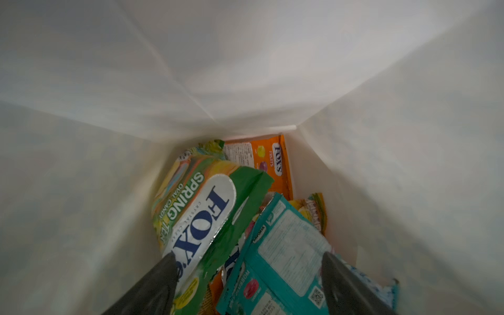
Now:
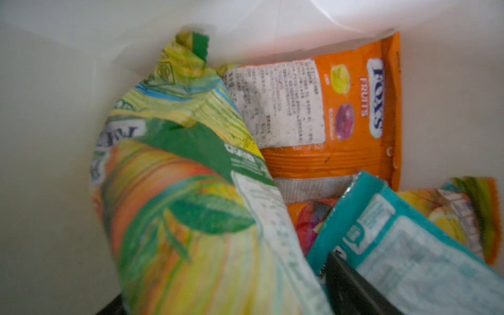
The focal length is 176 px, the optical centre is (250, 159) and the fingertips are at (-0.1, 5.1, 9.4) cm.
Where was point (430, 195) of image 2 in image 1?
[300, 201]
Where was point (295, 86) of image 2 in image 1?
[242, 153]
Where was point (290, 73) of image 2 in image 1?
[240, 148]
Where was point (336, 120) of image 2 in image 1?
[259, 168]
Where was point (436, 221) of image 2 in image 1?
[300, 211]
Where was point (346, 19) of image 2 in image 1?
[266, 126]
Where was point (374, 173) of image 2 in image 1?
[279, 192]
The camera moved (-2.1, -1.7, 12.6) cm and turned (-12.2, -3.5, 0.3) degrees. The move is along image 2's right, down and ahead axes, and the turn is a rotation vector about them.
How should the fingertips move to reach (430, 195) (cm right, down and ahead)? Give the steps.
In image 1: (300, 201)
Lens distortion: small
Without the rotation = (300, 201) rotated by (12.2, 3.5, -0.3) degrees = (310, 163)
Shift in x = 310 - 430 = -120 px
Pixels from centre = 310 - 250 = 60 px
Depth = (focal length * move right - pixels from centre * move ahead) / shift = (176 * (-2.1) - 60 * 12.6) / (-120) = (-369.6 - 756) / (-120) = -1125.6 / (-120) = 9.4 cm
Right of the camera = (x - centre x) * depth / focal length = (430 - 250) * 9.4 / 176 = 9.6 cm
Down from the camera = (y - centre y) * depth / focal length = (195 - 159) * 9.4 / 176 = 1.9 cm
Offset = (right, down, depth) - fingertips = (9.6, 1.9, 9.4) - (-0.1, 5.1, 9.4) = (9.7, -3.2, 0.0) cm
Would the fingertips close on that exact spot? no
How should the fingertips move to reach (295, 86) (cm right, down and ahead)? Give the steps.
In image 1: (242, 153)
Lens distortion: small
Without the rotation = (242, 153) rotated by (12.2, 3.5, -0.3) degrees = (253, 115)
Shift in x = 253 - 295 = -42 px
Pixels from centre = 253 - 250 = 3 px
Depth = (focal length * move right - pixels from centre * move ahead) / shift = (176 * (-2.1) - 3 * 12.6) / (-42) = (-369.6 - 37.8) / (-42) = -407.4 / (-42) = 9.7 cm
Right of the camera ~ 2.5 cm
Down from the camera ~ -3.8 cm
Offset = (right, down, depth) - fingertips = (2.5, -3.8, 9.7) - (-0.1, 5.1, 9.4) = (2.6, -8.9, 0.3) cm
Would the fingertips close on that exact spot? no
